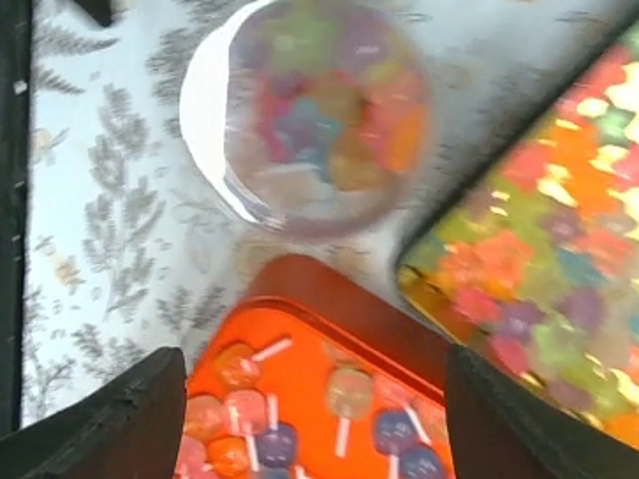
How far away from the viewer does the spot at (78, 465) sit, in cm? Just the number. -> 8.4
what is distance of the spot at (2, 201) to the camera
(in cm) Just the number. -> 32.7
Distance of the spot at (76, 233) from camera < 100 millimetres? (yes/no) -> No
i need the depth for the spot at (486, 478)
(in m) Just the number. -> 0.110
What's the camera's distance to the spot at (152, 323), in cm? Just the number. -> 33.0
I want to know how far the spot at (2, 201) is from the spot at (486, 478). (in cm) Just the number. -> 28.5
